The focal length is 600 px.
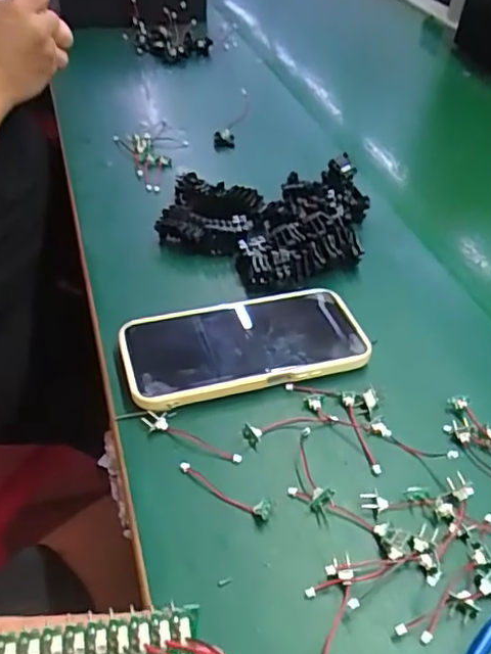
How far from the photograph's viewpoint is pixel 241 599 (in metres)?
0.303

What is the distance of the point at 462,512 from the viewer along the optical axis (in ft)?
1.119

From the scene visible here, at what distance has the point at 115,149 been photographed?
26.33 inches

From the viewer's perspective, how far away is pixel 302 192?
21.68 inches

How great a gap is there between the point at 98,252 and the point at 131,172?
12.6 centimetres

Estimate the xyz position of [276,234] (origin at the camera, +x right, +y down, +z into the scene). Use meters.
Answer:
(0.026, -0.078, 0.506)

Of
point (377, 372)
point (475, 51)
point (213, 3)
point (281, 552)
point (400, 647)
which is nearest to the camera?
point (400, 647)

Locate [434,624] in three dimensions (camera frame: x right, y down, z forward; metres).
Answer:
(0.094, 0.149, 0.295)

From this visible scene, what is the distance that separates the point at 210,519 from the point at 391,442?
0.126 meters

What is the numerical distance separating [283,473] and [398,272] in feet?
0.972

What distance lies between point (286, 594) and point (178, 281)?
0.292 metres

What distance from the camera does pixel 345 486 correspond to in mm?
354

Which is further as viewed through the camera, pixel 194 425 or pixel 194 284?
pixel 194 284

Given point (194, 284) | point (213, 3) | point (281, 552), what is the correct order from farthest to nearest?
point (213, 3) → point (194, 284) → point (281, 552)

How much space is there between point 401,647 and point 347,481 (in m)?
0.095

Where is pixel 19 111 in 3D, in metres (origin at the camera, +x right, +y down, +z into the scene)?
(-0.245, -0.234, 0.653)

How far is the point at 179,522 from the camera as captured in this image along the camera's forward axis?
1.098 ft

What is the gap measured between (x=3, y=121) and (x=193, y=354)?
16.51 inches

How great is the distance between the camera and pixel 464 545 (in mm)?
329

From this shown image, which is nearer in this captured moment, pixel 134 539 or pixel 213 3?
pixel 134 539

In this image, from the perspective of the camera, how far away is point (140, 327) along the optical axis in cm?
43.1

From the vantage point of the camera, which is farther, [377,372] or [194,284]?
[377,372]

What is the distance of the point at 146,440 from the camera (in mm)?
373
